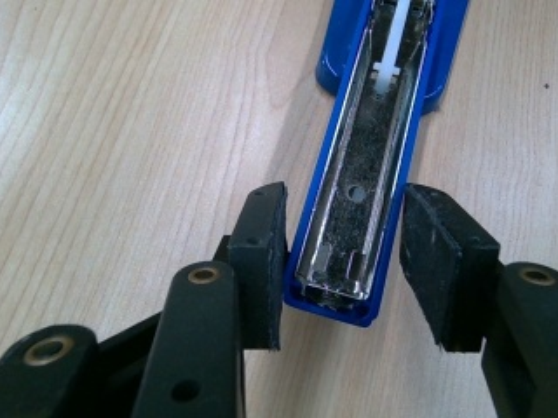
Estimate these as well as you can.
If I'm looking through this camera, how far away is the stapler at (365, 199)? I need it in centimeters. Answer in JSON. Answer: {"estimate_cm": 10.2}
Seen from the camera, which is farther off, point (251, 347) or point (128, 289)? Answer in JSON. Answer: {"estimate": "point (128, 289)"}
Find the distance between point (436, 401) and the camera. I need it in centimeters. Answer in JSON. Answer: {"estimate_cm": 11.6}
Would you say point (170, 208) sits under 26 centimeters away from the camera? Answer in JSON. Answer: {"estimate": true}
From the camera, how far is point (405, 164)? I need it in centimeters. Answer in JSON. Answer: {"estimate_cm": 10.0}
